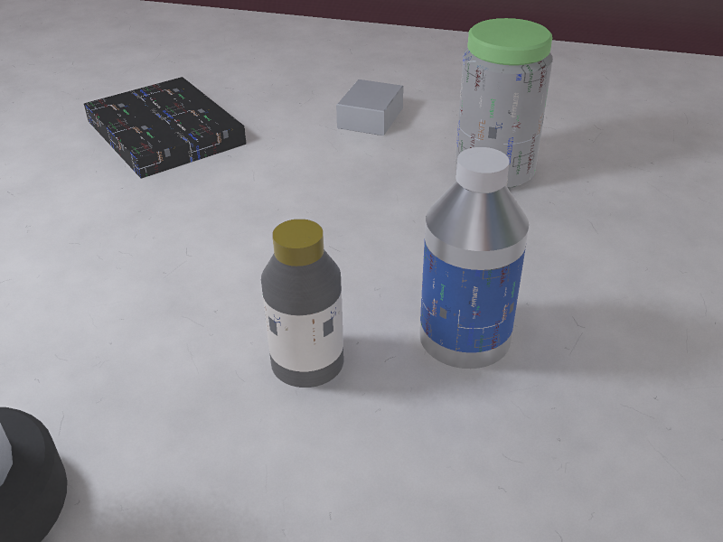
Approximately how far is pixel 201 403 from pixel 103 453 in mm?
66

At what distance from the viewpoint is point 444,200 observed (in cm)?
45.4

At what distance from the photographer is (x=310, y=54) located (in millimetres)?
920

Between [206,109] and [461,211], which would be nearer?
[461,211]

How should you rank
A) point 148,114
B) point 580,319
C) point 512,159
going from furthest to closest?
point 148,114 > point 512,159 > point 580,319

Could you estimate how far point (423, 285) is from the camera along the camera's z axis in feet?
1.612

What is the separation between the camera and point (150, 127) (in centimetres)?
72.8

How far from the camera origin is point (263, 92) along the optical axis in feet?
2.747

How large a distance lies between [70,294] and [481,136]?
0.356 metres

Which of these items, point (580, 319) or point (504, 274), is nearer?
point (504, 274)

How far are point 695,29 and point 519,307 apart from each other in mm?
644

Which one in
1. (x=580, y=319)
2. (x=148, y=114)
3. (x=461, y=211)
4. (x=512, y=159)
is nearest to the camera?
(x=461, y=211)

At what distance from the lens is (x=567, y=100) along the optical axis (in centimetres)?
81.4

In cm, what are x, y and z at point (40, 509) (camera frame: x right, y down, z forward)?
(-16.8, 12.5, 39.2)

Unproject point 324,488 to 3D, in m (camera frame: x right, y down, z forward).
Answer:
(-0.021, 0.124, 0.428)

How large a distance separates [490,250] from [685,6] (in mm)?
716

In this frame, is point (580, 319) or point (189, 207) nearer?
point (580, 319)

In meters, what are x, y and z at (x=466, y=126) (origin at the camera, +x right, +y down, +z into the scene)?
(0.091, -0.126, 0.649)

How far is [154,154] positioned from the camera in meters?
0.690

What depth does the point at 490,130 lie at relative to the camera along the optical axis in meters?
0.634

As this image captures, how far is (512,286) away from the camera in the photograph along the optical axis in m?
0.469

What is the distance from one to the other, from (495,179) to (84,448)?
0.292m

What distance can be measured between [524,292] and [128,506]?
1.024 feet
